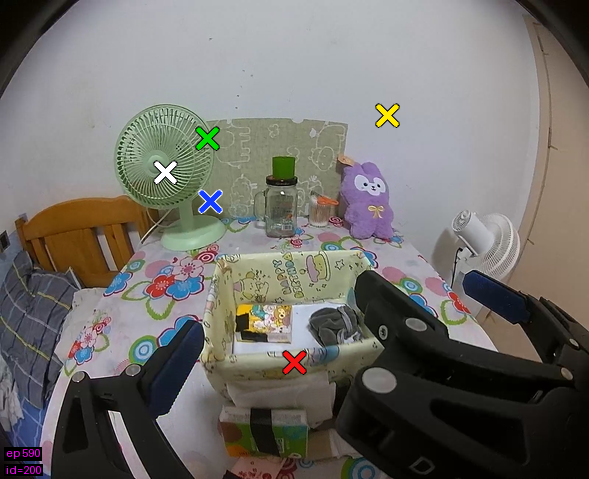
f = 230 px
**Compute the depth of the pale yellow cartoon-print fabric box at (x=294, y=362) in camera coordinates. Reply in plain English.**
That's 16.4 cm.

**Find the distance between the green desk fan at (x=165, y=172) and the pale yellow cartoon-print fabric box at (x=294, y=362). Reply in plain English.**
I'd say 37.7 cm.

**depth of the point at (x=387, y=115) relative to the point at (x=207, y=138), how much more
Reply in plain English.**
The point at (x=387, y=115) is 17.7 cm farther back.

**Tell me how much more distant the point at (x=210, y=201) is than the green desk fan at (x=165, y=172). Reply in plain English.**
26.7 cm more distance.

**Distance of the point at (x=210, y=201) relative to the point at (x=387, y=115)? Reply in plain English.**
Best guess: 57.8 cm.

